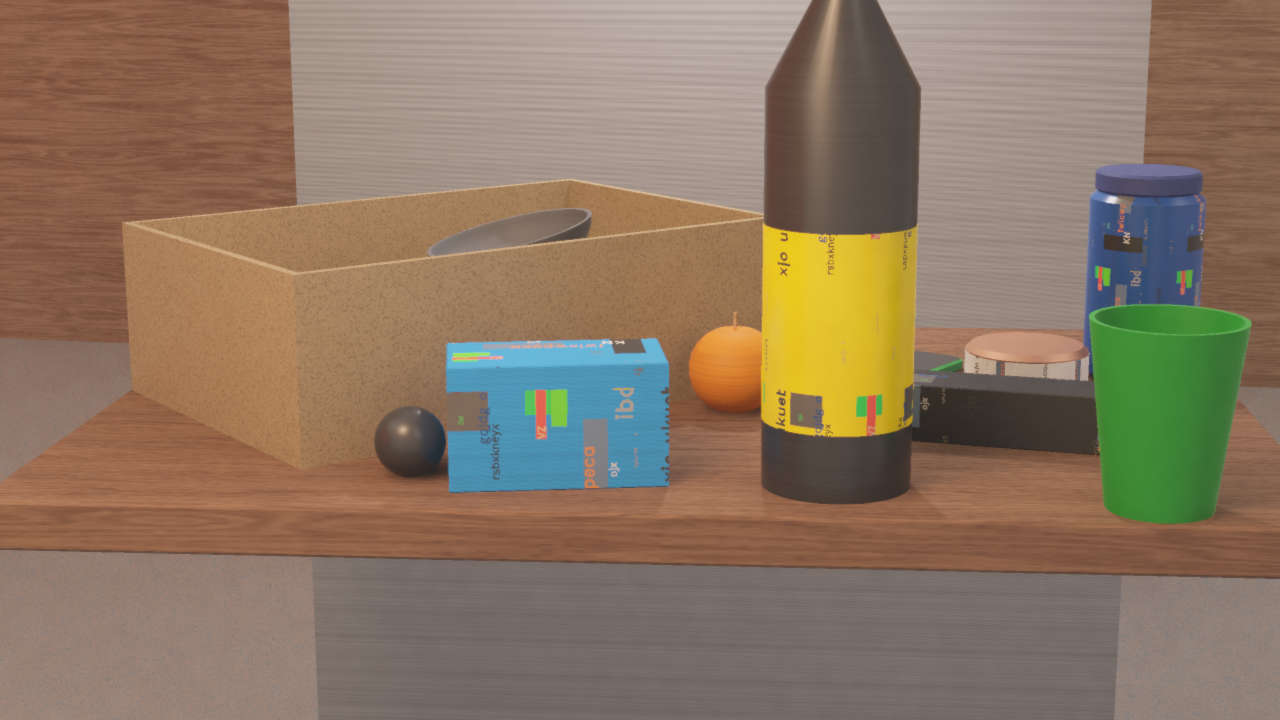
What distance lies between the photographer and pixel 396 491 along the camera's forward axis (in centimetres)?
115.7

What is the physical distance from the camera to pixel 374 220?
1.493 metres

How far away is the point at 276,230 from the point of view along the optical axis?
1445 mm

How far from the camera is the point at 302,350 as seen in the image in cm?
118.9

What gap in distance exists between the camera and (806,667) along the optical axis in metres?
1.970

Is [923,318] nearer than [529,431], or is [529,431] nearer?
[529,431]

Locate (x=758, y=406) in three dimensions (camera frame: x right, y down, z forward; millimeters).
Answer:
(79, 31, 1328)

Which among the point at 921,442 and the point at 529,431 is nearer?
the point at 529,431

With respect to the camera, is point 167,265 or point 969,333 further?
point 969,333

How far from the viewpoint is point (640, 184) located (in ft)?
6.161

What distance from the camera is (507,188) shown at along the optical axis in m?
1.559

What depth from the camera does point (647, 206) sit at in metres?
1.513

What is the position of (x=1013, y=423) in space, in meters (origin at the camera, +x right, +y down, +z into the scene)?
(0.234, 0.040, 1.240)

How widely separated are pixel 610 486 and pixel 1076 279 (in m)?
0.837

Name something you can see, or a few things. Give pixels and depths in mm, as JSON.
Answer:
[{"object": "cup", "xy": [1165, 406], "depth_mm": 1069}, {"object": "ball", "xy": [410, 441], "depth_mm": 1163}]

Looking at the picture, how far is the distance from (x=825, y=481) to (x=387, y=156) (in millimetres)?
880

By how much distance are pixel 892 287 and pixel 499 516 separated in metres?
0.255

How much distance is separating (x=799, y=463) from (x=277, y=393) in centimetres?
32.7
